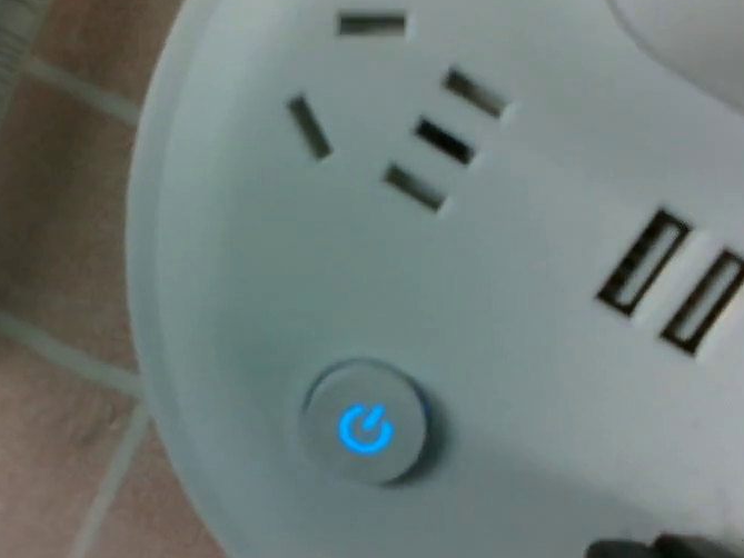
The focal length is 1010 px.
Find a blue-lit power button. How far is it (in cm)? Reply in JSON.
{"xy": [363, 418], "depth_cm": 12.3}
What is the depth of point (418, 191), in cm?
11.9
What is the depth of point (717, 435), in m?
0.12
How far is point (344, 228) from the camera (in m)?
0.12
